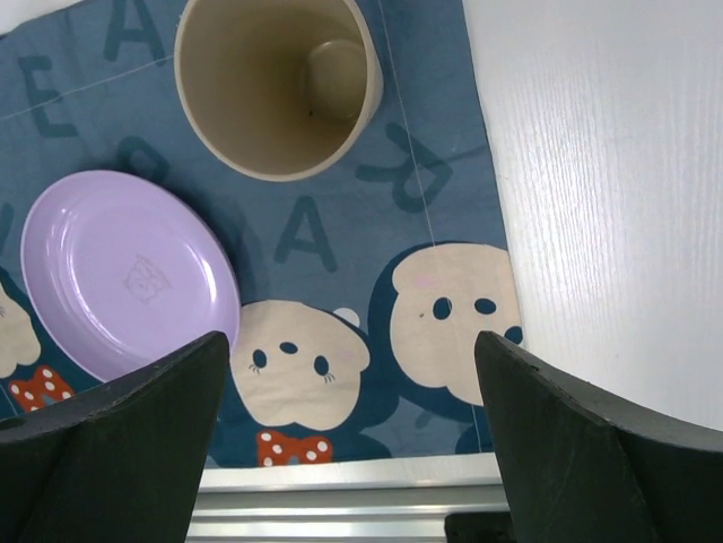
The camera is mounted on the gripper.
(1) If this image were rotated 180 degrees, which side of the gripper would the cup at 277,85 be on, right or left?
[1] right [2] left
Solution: 1
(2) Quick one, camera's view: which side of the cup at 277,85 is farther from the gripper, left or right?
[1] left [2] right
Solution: 1
